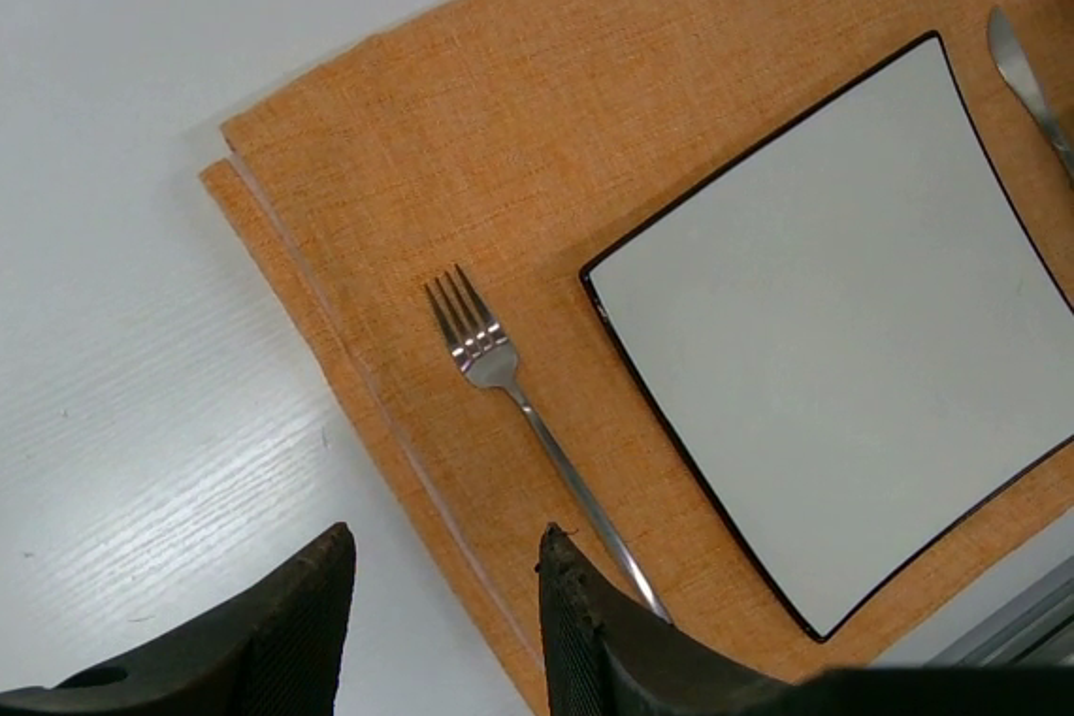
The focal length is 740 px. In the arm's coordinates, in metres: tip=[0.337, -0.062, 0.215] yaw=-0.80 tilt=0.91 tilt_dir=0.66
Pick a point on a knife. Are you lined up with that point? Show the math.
Knife: at (1005, 48)
Spot straight below the gripper: (403, 494)
Offset right in the picture ≈ 0.308 m
Offset up in the picture ≈ 0.232 m
Picture right, in the arm's axes = (cos(yaw), sin(yaw)) = (cos(-0.80), sin(-0.80)) = (0.697, -0.717)
Picture up, in the arm's axes = (-sin(yaw), cos(yaw)) = (0.717, 0.697)
Move = offset right × picture right + offset up × picture up = 0.308 × (0.697, -0.717) + 0.232 × (0.717, 0.697) = (0.381, -0.059) m
Target = tip + move = (0.337, -0.062) + (0.381, -0.059) = (0.718, -0.121) m
Length of the move = √(0.381² + (-0.059)²) = 0.386 m
Lined up (within 0.02 m)? 0.386 ≥ 0.02, so no
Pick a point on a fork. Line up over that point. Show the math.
Fork: at (481, 349)
Spot straight below the gripper: (403, 494)
Offset right in the picture ≈ 0.035 m
Offset up in the picture ≈ 0.066 m
Picture right, in the arm's axes = (cos(yaw), sin(yaw)) = (cos(-0.80), sin(-0.80)) = (0.697, -0.717)
Picture up, in the arm's axes = (-sin(yaw), cos(yaw)) = (0.717, 0.697)
Move = offset right × picture right + offset up × picture up = 0.035 × (0.697, -0.717) + 0.066 × (0.717, 0.697) = (0.072, 0.021) m
Target = tip + move = (0.337, -0.062) + (0.072, 0.021) = (0.409, -0.041) m
Length of the move = √(0.072² + 0.021²) = 0.075 m
Lined up before moving (within 0.02 m)? 0.075 ≥ 0.02, so no
